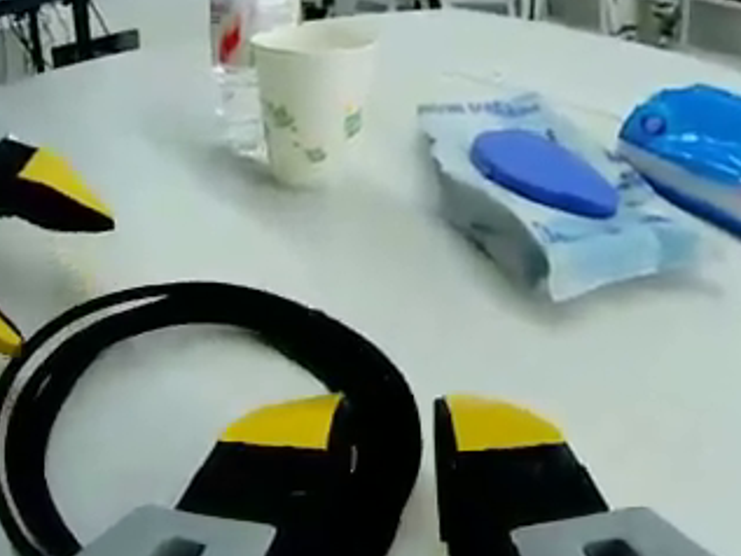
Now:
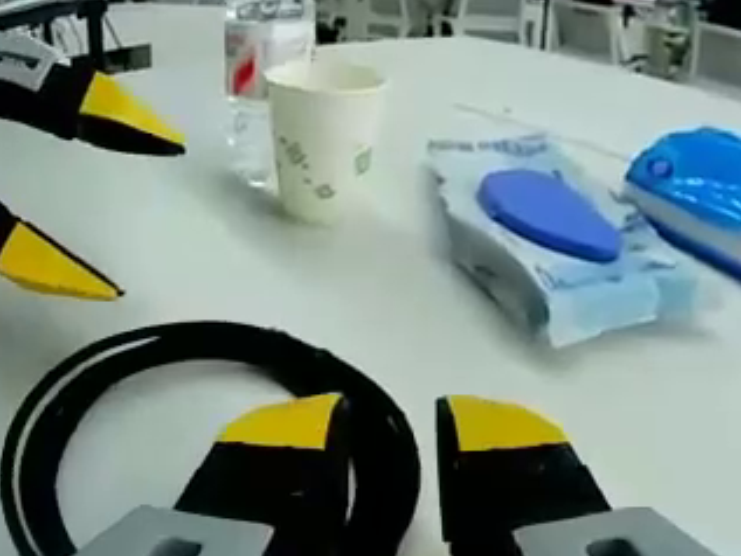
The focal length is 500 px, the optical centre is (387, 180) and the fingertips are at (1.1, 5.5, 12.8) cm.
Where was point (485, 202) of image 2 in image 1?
[478, 161]
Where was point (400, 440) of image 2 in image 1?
[400, 400]
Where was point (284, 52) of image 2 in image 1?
[270, 18]
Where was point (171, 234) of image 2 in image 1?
[161, 205]
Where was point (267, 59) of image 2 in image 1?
[253, 25]
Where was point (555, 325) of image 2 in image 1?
[554, 279]
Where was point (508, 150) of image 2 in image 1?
[500, 111]
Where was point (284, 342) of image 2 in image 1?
[275, 303]
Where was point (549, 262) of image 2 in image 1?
[546, 217]
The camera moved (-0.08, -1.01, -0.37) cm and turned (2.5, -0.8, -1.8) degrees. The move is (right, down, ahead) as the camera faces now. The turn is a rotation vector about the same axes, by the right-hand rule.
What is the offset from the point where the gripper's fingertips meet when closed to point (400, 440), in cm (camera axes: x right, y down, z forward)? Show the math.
In image 1: (400, 400)
Lens distortion: too large to triangulate
Depth by eye ≈ 13.9 cm
Right of the camera ≈ 0.4 cm
Down from the camera ≈ 8.0 cm
From the fingertips = (right, down, depth) − fingertips = (0.4, 8.0, 13.9) − (1.1, 5.5, 12.8) = (-0.7, 2.5, 1.1) cm
Between the fingers? no
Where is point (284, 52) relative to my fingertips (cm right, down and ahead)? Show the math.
In image 1: (270, 18)
Lens distortion: too large to triangulate
Depth by eye ≈ 29.6 cm
Right of the camera ≈ -6.4 cm
Down from the camera ≈ -7.9 cm
From the fingertips = (right, down, depth) − fingertips = (-6.4, -7.9, 29.6) − (1.1, 5.5, 12.8) = (-7.5, -13.4, 16.8) cm
Between the fingers? no
